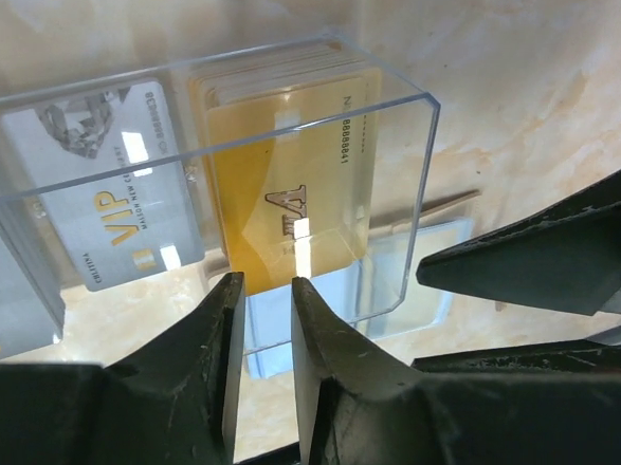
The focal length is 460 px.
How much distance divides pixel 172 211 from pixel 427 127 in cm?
12.4

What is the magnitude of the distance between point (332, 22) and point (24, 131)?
0.378 ft

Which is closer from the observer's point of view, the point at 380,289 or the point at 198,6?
the point at 198,6

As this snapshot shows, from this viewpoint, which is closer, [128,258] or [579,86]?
[128,258]

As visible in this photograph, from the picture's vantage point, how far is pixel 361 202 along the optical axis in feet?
0.60

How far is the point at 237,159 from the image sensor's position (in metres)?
0.15

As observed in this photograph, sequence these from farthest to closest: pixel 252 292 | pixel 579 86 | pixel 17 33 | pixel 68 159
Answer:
pixel 579 86 > pixel 252 292 > pixel 68 159 > pixel 17 33

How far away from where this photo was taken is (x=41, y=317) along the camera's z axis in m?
0.16

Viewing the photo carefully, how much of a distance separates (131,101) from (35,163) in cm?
4.0

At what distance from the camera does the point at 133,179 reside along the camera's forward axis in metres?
0.17

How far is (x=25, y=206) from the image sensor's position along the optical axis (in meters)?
0.16

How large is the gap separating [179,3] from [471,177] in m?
0.17

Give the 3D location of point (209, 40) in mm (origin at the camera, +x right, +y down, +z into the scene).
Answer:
(-35, -67, 156)

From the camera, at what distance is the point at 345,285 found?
10.43 inches

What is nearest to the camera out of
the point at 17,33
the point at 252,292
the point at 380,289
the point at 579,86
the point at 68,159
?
the point at 17,33

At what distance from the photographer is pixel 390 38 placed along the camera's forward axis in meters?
0.18

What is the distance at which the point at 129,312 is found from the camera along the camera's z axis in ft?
0.73

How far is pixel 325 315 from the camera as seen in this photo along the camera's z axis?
0.350 ft

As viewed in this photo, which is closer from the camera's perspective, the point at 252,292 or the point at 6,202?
the point at 6,202

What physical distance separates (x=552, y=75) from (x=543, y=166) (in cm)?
5.9

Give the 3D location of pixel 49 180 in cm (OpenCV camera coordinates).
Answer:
(-9.4, -1.9, 15.5)

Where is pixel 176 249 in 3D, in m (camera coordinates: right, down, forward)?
(-0.060, 0.008, 0.198)

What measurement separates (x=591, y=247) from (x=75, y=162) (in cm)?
17.1
